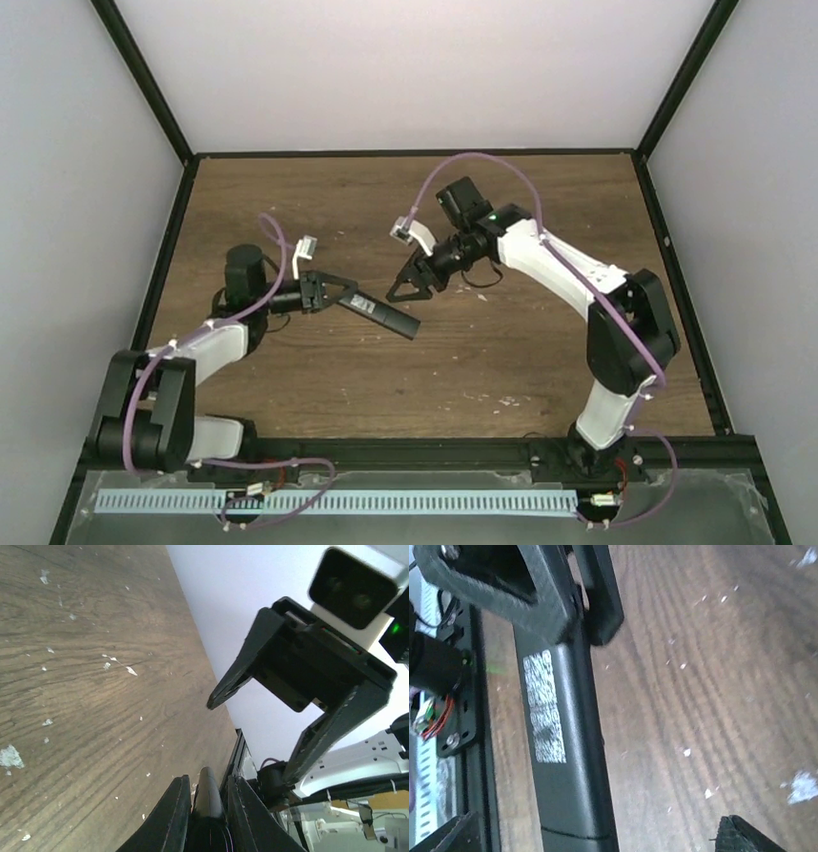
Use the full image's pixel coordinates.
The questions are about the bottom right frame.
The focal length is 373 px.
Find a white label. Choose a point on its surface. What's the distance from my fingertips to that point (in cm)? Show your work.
Where the fingertips would meet: at (612, 838), depth: about 9.5 cm
White label: at (543, 711), depth: about 13.9 cm
Forward = object depth - fingertip depth = 13.9 - 9.5 = 4.4 cm
Right of the fingertips: about -2.5 cm
Down from the fingertips: about -3.2 cm
Distance = sqrt(forward^2 + right^2 + down^2) = sqrt(4.4^2 + (-2.5)^2 + (-3.2)^2) = 6.0 cm
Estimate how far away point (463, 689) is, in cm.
43.0
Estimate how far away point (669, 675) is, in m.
0.298
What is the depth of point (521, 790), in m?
0.349
